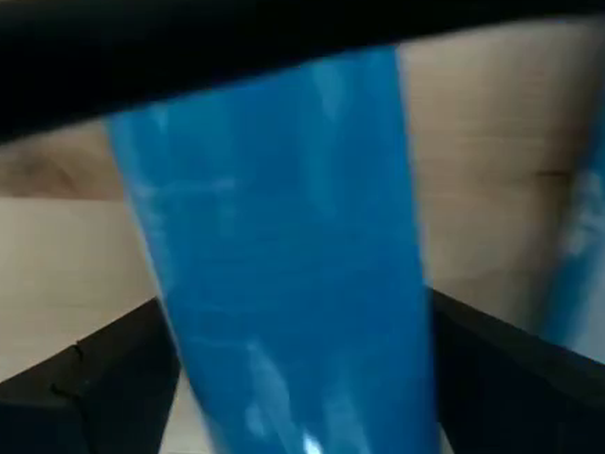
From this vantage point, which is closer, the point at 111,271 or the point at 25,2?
the point at 25,2

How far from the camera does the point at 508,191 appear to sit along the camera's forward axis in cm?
13.2

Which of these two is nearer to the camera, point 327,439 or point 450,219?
point 327,439

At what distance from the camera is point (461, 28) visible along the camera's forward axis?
11.2 cm

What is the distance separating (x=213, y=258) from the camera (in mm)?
70

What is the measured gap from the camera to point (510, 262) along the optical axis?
13.9 cm

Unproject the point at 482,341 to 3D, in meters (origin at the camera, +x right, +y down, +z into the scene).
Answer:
(0.030, 0.020, 0.079)

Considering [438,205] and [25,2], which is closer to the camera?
[25,2]

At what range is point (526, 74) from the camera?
0.400 ft

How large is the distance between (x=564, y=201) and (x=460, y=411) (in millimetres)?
77

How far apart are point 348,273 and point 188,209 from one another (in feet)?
0.090

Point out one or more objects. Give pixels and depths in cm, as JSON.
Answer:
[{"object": "slanted tube", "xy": [285, 284], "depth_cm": 7.2}]

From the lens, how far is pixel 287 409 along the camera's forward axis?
77 mm

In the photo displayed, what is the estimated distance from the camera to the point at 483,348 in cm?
7.9

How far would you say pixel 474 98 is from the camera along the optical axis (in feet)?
0.398

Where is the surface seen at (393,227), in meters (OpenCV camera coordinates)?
(0.015, 0.000, 0.076)

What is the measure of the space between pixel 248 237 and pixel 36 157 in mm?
67
